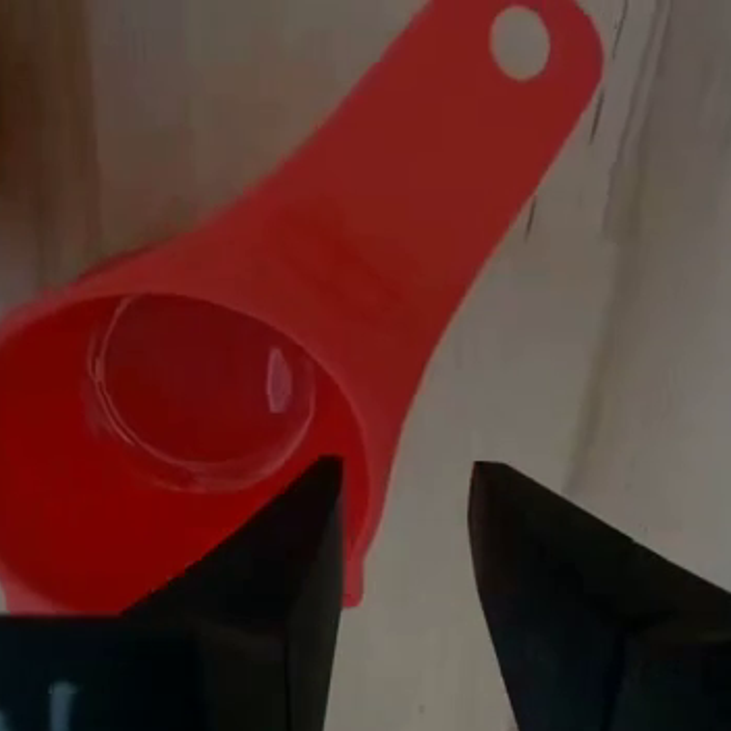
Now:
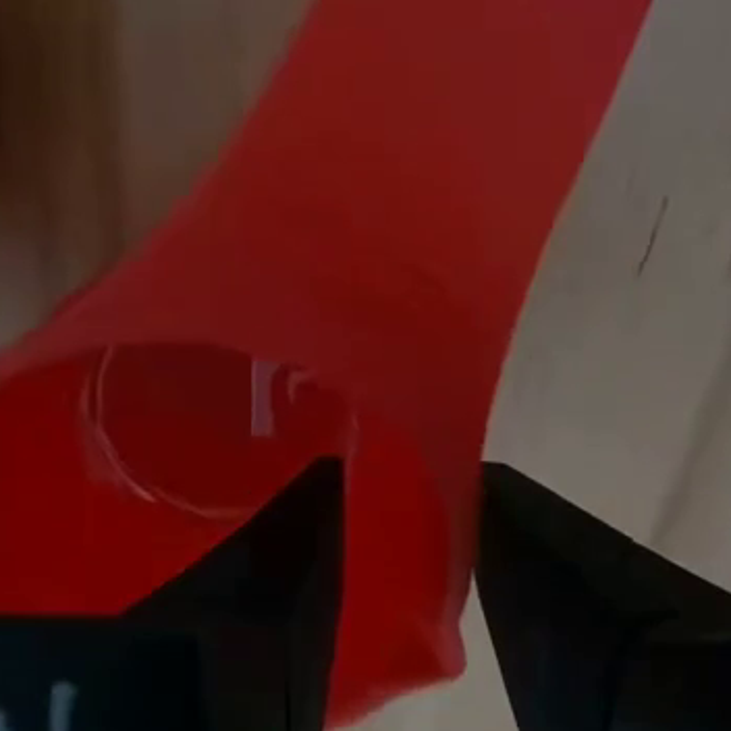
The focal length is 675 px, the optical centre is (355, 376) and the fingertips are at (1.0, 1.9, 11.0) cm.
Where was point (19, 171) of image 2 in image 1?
[21, 172]
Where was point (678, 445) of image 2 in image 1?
[576, 406]
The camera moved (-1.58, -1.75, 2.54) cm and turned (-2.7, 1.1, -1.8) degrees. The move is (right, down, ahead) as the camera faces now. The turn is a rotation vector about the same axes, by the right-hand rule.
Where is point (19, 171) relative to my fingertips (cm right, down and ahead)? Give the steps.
Same point in image 1: (21, 172)
Lens distortion: small
Corrected for the turn = (21, 172) rotated by (2.7, -1.1, 1.8) degrees = (6, 124)
Disparity in y = 124 - 171 = -47 px
Pixels from centre = 124 - 376 = -252 px
Depth = (focal length * move down - pixels from centre * move ahead) / disparity = (675 * (-1.75) - (-252) * 2.54) / (-47) = (-1181.25 - (-640.08)) / (-47) = -541.17 / (-47) = 11.5 cm
Right of the camera = (x - centre x) * depth / focal length = (19 - 355) * 11.5 / 675 = -5.7 cm
Down from the camera = (y - centre y) * depth / focal length = (171 - 376) * 11.5 / 675 = -3.5 cm
Offset = (right, down, depth) - fingertips = (-5.7, -3.5, 11.5) - (1.0, 1.9, 11.0) = (-6.7, -5.4, 0.5) cm
Between the fingers? no
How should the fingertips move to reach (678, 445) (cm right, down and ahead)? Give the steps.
Same point in image 1: (576, 406)
Lens distortion: small
Corrected for the turn = (576, 406) rotated by (2.7, -1.1, 1.8) degrees = (561, 381)
Disparity in x = 561 - 678 = -117 px
Pixels from centre = 561 - 355 = 206 px
Depth = (focal length * move right - pixels from centre * move ahead) / disparity = (675 * (-1.58) - 206 * 2.54) / (-117) = (-1066.5 - 523.24) / (-117) = -1589.74 / (-117) = 13.6 cm
Right of the camera = (x - centre x) * depth / focal length = (678 - 355) * 13.6 / 675 = 6.5 cm
Down from the camera = (y - centre y) * depth / focal length = (445 - 376) * 13.6 / 675 = 1.4 cm
Offset = (right, down, depth) - fingertips = (6.5, 1.4, 13.6) - (1.0, 1.9, 11.0) = (5.5, -0.5, 2.6) cm
Between the fingers? no
